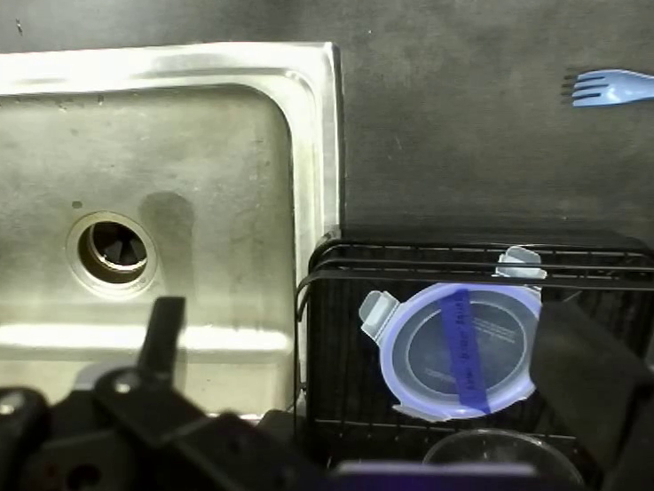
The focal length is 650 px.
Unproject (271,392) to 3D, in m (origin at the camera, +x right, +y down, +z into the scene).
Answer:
(-0.060, 0.160, 0.701)

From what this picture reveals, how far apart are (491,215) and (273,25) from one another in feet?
0.813

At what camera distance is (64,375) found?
28.98 inches

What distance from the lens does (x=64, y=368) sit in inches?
29.39

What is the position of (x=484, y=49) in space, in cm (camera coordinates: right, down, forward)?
(12.1, -15.2, 52.9)

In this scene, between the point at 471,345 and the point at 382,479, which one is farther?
the point at 471,345

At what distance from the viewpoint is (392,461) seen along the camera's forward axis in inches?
25.70

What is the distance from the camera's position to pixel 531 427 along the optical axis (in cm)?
62.1

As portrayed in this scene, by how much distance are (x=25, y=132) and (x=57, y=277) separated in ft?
0.574

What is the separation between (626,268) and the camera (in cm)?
55.3

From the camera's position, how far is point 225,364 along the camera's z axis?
0.748m

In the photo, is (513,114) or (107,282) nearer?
(513,114)

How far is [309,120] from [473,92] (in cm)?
13.2

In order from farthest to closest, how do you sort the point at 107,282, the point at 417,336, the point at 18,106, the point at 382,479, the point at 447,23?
the point at 107,282, the point at 18,106, the point at 417,336, the point at 447,23, the point at 382,479

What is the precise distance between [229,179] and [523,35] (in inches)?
11.56

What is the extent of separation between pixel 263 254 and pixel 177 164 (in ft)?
0.429

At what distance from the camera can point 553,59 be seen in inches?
20.95

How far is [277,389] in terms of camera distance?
27.03 inches

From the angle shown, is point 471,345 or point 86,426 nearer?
point 86,426

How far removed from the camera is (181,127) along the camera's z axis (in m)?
0.633

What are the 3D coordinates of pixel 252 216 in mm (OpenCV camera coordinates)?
(-78, -30, 672)

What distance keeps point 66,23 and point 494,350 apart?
45.1 centimetres

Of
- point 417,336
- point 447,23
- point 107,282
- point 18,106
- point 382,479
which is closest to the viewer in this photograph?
point 382,479
